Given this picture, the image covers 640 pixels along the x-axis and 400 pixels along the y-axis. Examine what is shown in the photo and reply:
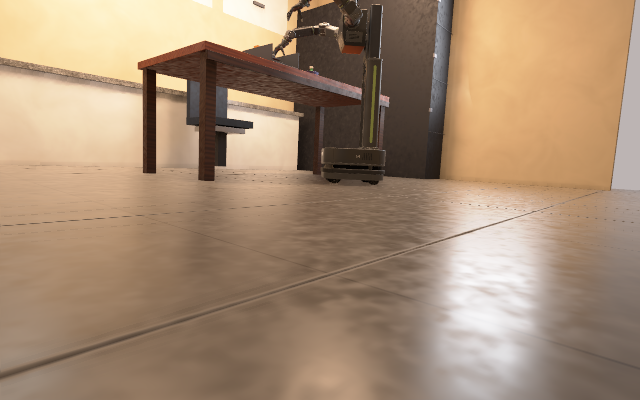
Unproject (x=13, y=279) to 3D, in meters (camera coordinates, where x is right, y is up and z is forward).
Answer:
(-0.348, -0.090, 0.420)

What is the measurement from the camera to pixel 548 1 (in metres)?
3.815

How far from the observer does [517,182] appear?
408.5 cm

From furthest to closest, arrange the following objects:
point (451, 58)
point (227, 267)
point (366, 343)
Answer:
point (451, 58)
point (227, 267)
point (366, 343)

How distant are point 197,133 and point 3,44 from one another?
1.767 metres

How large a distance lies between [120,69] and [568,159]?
469.3cm

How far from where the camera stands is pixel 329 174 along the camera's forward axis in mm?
2563

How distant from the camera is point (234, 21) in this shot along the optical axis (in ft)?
15.699

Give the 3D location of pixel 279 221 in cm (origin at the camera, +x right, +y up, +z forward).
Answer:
(-9.8, -5.2, 89.9)

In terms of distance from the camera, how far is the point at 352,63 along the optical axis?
4952 millimetres

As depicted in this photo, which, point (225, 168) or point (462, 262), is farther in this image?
point (225, 168)

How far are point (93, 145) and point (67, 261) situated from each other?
347.3cm

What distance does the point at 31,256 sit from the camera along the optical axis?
0.512 meters

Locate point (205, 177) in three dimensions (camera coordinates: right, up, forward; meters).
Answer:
(-0.685, 0.135, 2.215)

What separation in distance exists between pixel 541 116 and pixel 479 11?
1431 mm

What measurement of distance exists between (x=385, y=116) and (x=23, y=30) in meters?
3.722

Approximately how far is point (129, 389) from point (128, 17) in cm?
453.4

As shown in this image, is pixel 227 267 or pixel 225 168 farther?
pixel 225 168

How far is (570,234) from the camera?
91.4cm

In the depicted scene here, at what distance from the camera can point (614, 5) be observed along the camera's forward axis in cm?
347.0

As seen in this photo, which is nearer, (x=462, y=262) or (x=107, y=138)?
(x=462, y=262)

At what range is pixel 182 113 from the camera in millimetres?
4045

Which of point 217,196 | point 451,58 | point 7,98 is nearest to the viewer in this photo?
point 217,196
